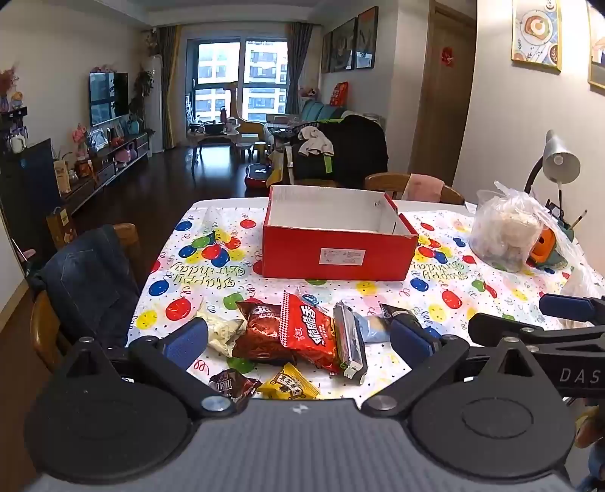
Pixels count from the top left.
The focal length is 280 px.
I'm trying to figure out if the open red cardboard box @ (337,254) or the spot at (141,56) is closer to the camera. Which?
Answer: open red cardboard box @ (337,254)
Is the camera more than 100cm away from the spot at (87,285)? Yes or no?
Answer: no
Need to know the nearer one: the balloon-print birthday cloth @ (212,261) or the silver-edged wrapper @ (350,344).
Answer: silver-edged wrapper
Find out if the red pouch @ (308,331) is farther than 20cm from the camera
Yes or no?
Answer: yes
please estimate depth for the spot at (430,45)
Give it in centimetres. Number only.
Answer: 179.7
